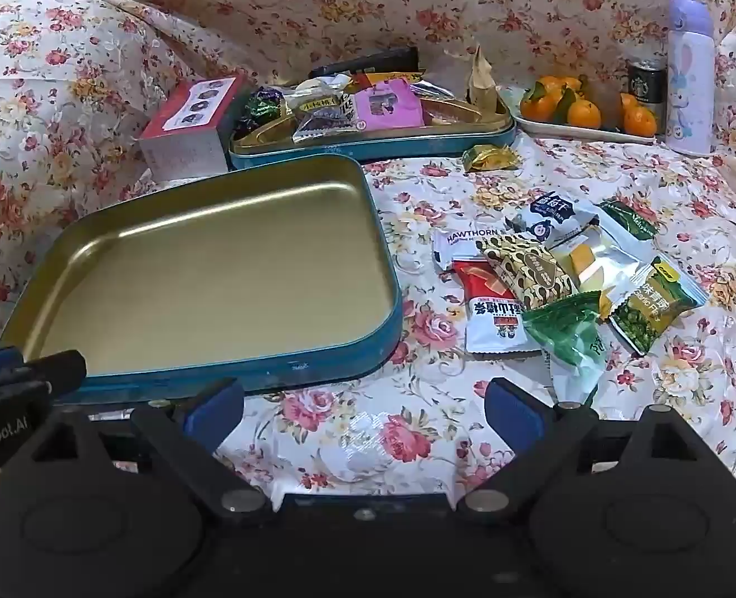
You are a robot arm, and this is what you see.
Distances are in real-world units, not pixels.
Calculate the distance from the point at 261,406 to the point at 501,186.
It's about 27.4 cm.

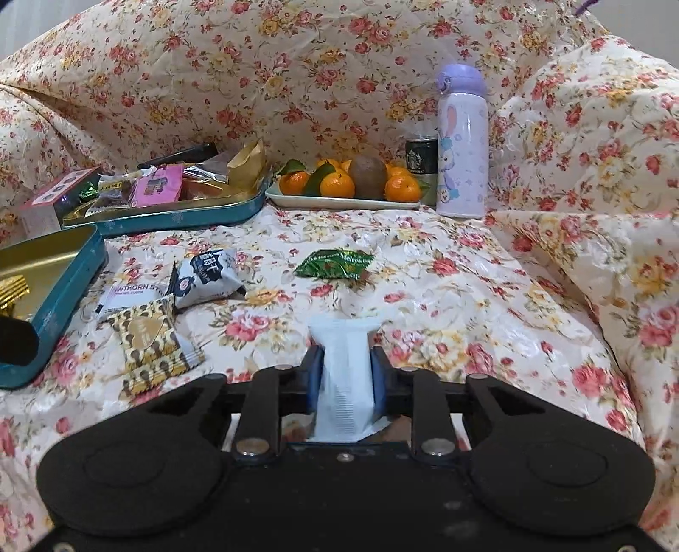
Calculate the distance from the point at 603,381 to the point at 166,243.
It's about 40.2 cm.

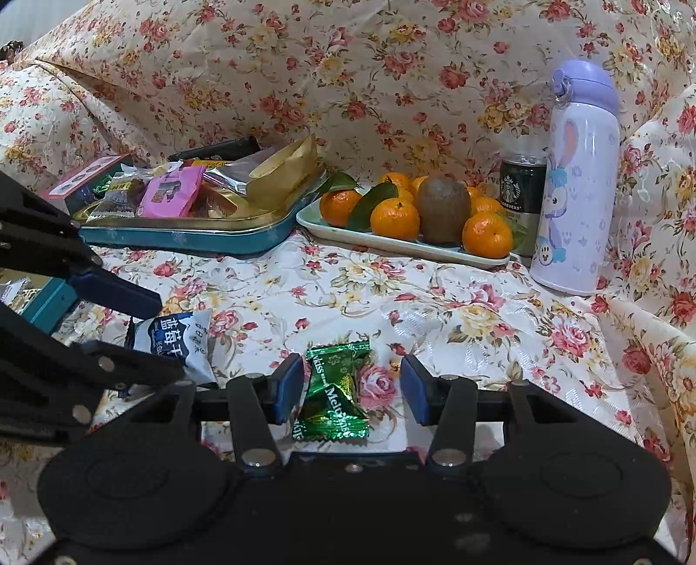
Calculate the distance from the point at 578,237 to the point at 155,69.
It's about 53.0 cm.

